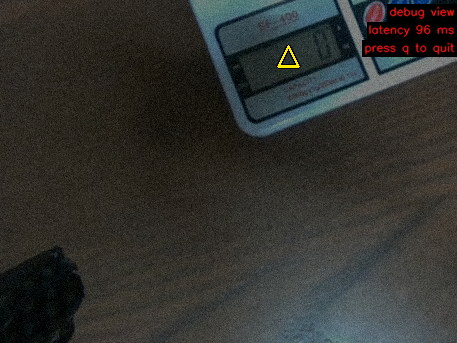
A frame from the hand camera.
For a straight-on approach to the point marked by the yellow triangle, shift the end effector 0.2in to the right and 0.2in up.
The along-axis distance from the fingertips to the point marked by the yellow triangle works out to 5.9in.
